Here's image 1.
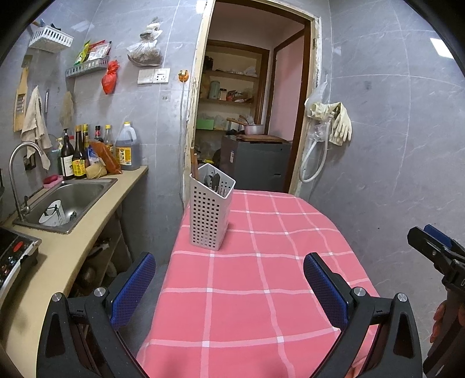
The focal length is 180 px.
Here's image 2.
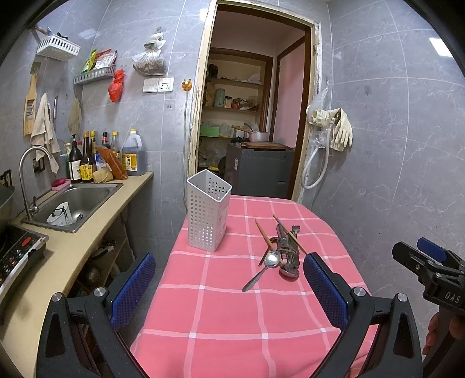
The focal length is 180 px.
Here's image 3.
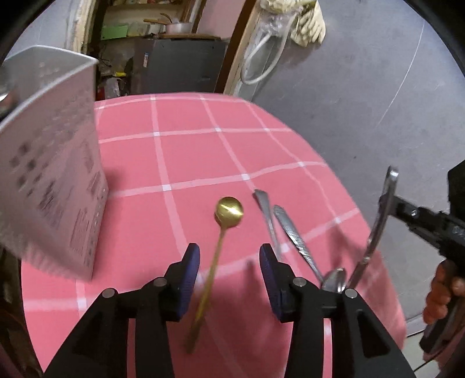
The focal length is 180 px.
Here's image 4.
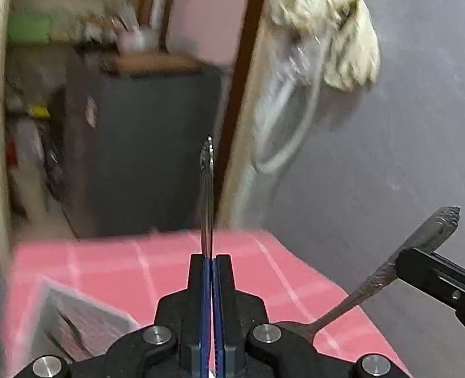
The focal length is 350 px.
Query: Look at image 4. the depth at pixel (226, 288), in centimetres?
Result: Looks like 10.0 cm.
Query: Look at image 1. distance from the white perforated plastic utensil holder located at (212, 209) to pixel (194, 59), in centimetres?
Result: Estimated: 84.9 cm.
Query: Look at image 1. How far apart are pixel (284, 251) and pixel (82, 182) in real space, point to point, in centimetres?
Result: 86.4 cm
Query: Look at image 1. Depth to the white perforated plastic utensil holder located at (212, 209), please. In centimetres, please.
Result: Somewhere near 35.2 cm.
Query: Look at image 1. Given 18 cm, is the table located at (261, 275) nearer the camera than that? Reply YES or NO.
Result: NO
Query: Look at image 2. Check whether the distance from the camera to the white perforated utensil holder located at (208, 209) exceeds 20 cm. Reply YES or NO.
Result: YES
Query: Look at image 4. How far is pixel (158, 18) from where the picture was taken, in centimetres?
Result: Roughly 177.3 cm.
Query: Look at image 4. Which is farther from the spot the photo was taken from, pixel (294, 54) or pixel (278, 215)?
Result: I'd go with pixel (278, 215).
